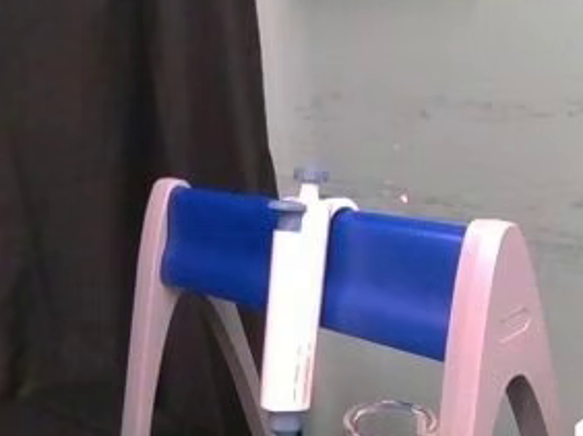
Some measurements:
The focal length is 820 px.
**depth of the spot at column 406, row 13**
868 millimeters

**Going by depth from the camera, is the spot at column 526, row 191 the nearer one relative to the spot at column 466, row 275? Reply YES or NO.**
NO

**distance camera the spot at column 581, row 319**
807 millimeters

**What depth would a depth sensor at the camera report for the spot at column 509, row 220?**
836 millimeters

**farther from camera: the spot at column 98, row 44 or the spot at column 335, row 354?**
the spot at column 335, row 354

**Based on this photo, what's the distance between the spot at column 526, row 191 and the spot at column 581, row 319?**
141 millimeters

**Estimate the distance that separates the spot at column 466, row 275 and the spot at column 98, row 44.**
633 millimeters

